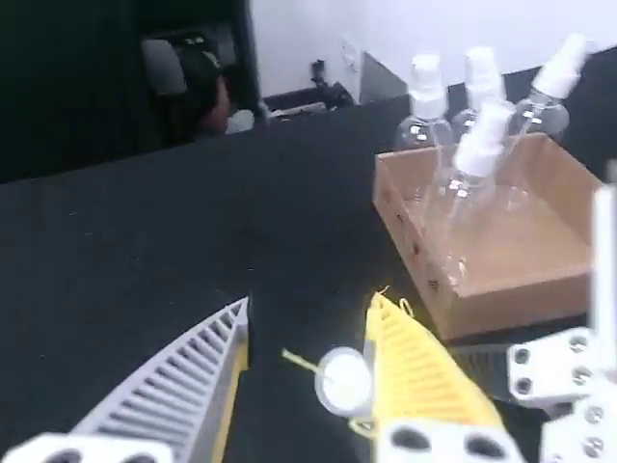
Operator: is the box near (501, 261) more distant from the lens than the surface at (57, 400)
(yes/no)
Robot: Yes
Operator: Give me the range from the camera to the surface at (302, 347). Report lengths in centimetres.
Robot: 31.0 cm
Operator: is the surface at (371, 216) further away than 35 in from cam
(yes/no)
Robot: No
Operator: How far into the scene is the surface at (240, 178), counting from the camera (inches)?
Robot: 17.5 in
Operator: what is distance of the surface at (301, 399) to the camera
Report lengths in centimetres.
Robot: 28.4 cm
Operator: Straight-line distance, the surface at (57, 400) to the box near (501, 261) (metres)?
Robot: 0.340 m
